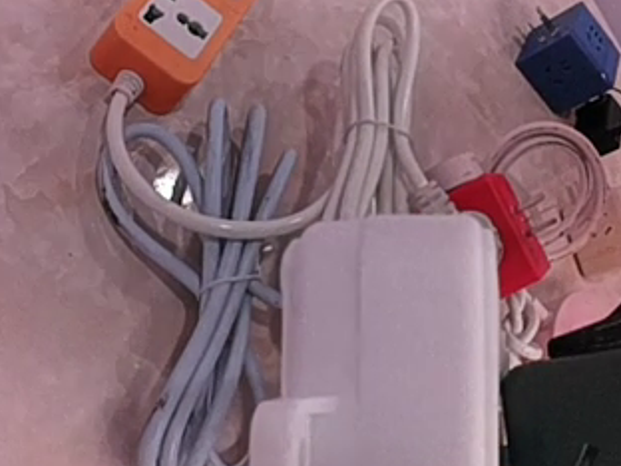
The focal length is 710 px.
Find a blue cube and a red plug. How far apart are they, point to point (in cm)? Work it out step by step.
Blue cube: at (566, 58), depth ≈ 53.0 cm
Red plug: at (486, 194), depth ≈ 34.2 cm
Gap in the image plane ≈ 14.8 cm
Depth gap = 53.0 − 34.2 = 18.8 cm
Distance = √(gap in the image plane² + depth gap²) = √(14.8² + 18.8²) = 23.9 cm
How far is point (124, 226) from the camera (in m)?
0.29
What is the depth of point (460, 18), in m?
0.52
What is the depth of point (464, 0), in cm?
53.7
